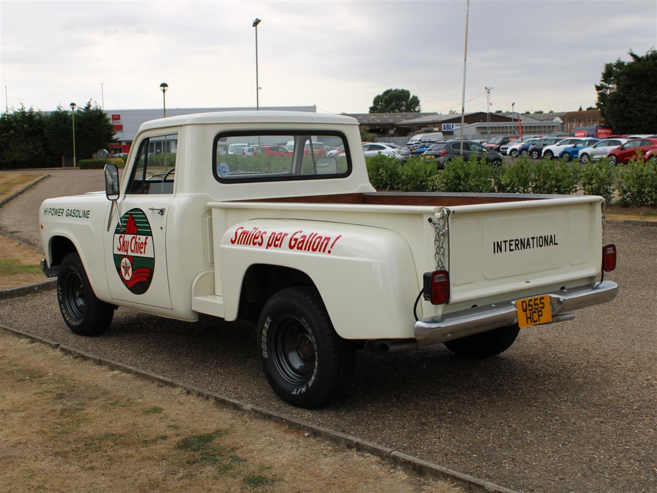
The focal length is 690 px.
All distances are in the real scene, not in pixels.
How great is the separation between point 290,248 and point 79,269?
2976 mm

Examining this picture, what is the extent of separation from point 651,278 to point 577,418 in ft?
16.5

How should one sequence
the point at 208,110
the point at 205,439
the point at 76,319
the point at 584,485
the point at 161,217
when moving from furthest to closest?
the point at 208,110, the point at 76,319, the point at 161,217, the point at 205,439, the point at 584,485

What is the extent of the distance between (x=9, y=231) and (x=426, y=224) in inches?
528

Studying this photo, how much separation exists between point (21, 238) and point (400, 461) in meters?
12.3

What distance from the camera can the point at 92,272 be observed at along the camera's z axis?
20.3ft

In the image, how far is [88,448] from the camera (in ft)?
13.1

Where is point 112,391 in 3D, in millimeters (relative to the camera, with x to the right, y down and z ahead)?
(-1569, 1057, 5012)

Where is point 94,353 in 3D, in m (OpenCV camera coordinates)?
(-2.06, 0.95, 6.07)

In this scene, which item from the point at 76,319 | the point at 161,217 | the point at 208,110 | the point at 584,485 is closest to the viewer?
the point at 584,485

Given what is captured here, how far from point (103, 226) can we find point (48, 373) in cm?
133

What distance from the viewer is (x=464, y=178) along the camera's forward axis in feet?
49.5

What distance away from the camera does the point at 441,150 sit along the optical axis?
31188 mm

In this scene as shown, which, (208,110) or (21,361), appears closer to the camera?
(21,361)

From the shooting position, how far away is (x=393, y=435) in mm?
4062

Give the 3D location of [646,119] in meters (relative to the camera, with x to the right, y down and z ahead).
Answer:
(24.48, -9.79, 53.00)

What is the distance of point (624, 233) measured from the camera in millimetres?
11805

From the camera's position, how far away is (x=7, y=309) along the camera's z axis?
26.1 ft

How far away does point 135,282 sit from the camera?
18.6 ft

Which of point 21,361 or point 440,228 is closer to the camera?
point 440,228

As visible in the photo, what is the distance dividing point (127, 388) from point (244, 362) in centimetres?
101

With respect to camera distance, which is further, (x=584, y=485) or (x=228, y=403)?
(x=228, y=403)

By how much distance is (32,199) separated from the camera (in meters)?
22.5
